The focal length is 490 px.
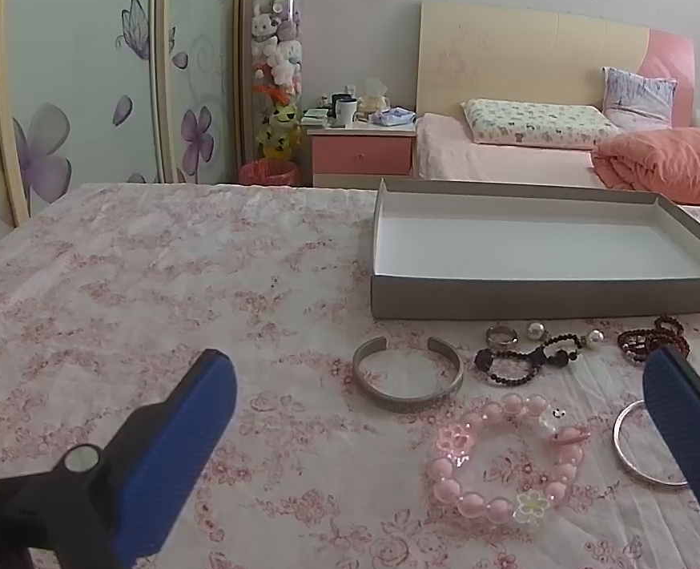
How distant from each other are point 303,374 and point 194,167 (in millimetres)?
1741

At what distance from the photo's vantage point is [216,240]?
0.46 m

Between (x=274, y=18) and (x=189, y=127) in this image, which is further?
(x=274, y=18)

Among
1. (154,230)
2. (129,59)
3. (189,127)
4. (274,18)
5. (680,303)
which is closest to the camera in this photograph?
(680,303)

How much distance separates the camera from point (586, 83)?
6.763 feet

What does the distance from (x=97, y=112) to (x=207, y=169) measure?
2.792 ft

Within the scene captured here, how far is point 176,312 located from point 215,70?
191.7 cm

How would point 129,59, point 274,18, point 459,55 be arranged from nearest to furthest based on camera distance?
point 129,59
point 274,18
point 459,55

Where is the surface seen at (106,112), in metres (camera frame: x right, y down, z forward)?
(-0.716, -0.453, 1.225)

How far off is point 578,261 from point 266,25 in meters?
2.00

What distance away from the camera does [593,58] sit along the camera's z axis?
6.567 feet

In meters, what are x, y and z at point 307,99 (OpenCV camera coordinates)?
(-0.233, -0.898, 2.311)

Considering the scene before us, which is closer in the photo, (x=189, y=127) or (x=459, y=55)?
(x=189, y=127)

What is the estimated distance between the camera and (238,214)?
0.52 m

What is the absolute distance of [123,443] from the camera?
0.08 m

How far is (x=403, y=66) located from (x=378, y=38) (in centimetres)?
18.6

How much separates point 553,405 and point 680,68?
2577 millimetres

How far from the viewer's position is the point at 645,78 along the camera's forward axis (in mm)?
1936

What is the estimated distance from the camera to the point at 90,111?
1139mm

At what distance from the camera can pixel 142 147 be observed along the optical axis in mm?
1456

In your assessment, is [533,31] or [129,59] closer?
[129,59]

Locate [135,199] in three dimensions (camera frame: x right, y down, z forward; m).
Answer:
(-0.267, -0.094, 0.560)

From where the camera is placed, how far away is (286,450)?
0.25m
